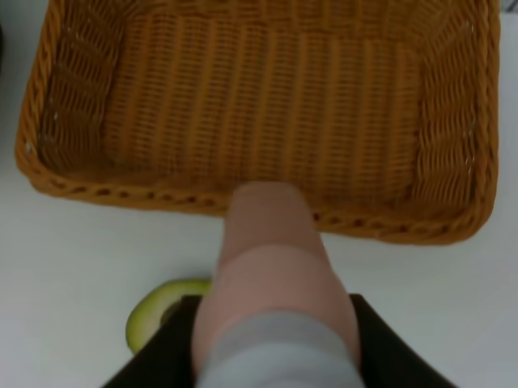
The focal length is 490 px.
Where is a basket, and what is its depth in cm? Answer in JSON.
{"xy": [163, 104], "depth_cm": 36.5}
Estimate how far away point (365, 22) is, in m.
0.368
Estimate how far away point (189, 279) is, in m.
0.322
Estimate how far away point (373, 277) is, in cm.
35.1
